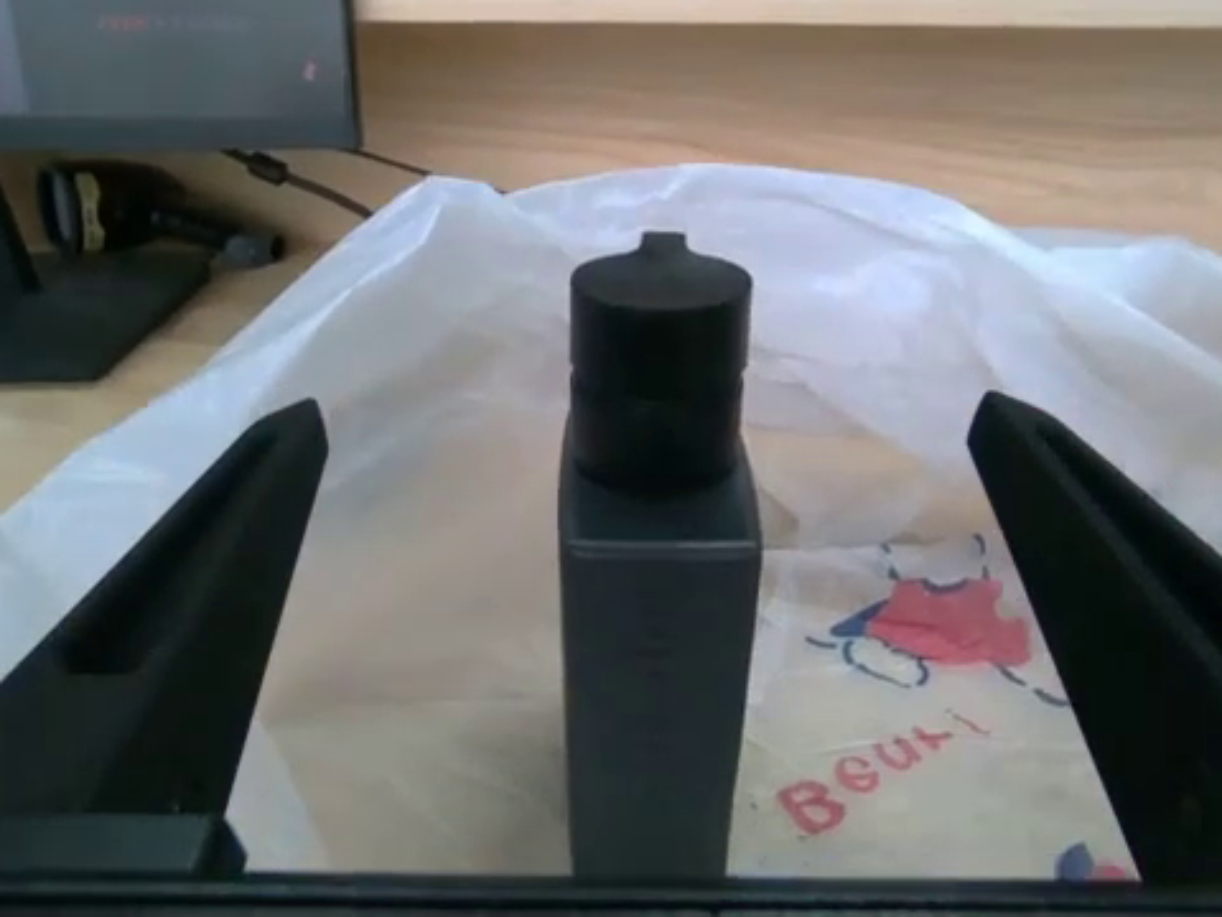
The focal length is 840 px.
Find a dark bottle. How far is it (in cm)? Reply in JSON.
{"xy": [660, 510], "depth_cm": 14.1}
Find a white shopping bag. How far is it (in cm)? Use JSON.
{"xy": [915, 775], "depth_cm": 22.0}
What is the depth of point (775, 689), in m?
0.245
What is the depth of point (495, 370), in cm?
23.2
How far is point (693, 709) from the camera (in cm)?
15.1
